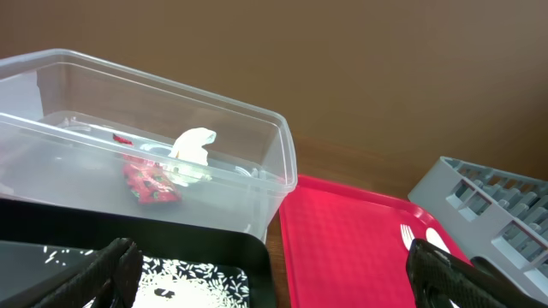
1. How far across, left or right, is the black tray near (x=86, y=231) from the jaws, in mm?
166 mm to the left
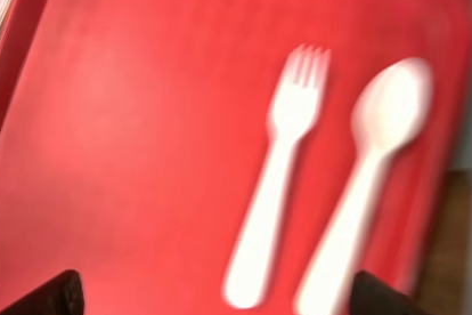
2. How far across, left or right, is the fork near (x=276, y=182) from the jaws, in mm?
36 mm to the right
